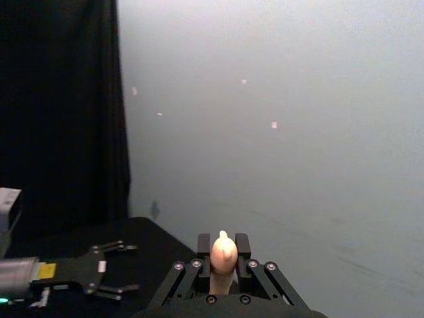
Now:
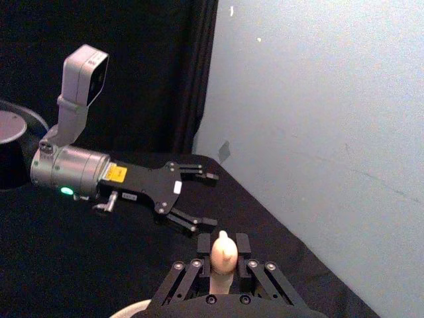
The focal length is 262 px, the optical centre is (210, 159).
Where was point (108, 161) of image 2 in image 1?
[37, 262]
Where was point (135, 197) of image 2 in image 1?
[66, 286]
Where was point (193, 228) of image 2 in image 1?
[118, 298]
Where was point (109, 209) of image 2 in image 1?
[43, 304]
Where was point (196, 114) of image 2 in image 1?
[124, 180]
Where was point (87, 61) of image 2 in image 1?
[4, 203]
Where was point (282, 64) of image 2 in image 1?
[179, 133]
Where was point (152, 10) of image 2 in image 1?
[63, 101]
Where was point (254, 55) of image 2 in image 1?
[158, 127]
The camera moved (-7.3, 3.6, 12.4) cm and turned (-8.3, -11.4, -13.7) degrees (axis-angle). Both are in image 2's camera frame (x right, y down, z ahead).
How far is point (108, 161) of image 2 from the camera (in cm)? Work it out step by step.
In image 1: (37, 262)
Lens distortion: small
Corrected for the turn = (37, 262) rotated by (8.3, 11.4, 13.7) degrees = (96, 181)
Disparity in y = 181 − 161 = 20 px
Pixels from centre = 181 − 159 = 22 px
Depth = (focal length × move down − pixels from centre × move ahead) ÷ disparity = (262 × 3.6 − 22 × 12.4) ÷ 20 = (943.2 − 272.8) ÷ 20 = 670.4 ÷ 20 = 33.5 cm
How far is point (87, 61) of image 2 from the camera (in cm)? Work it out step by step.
In image 1: (4, 203)
Lens distortion: small
Corrected for the turn = (4, 203) rotated by (8.3, 11.4, 13.7) degrees = (78, 124)
Disparity in y = 124 − 61 = 63 px
Pixels from centre = 124 − 159 = -35 px
Depth = (focal length × move down − pixels from centre × move ahead) ÷ disparity = (262 × 3.6 − (-35) × 12.4) ÷ 63 = (943.2 − (-434)) ÷ 63 = 1377.2 ÷ 63 = 21.9 cm
